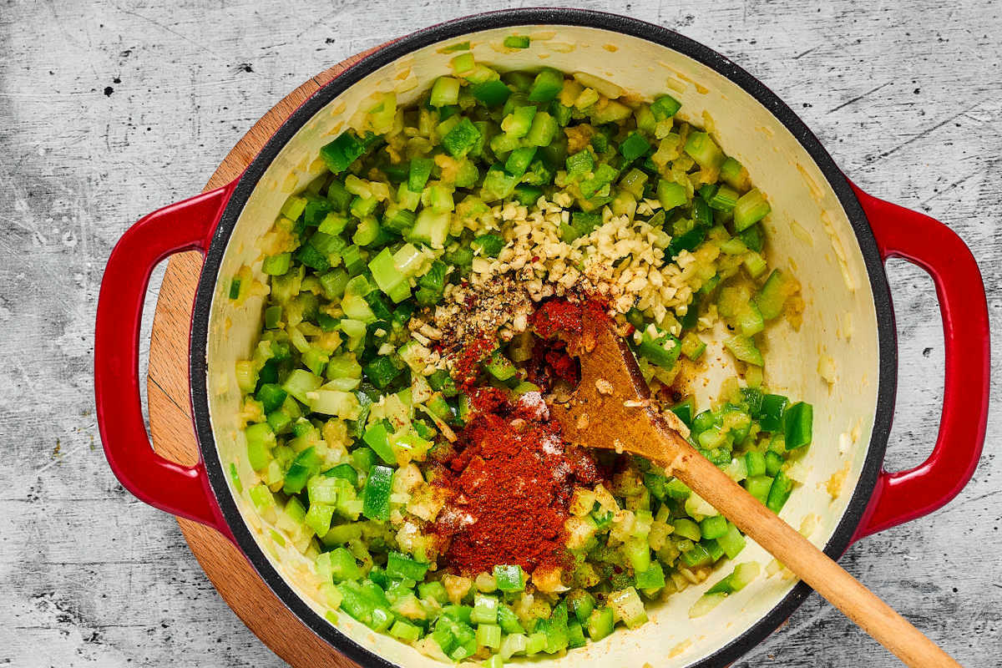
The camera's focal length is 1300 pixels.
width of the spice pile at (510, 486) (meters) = 0.065
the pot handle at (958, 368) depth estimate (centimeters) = 47.6
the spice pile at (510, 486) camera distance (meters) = 0.521
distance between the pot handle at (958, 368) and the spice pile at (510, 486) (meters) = 0.177
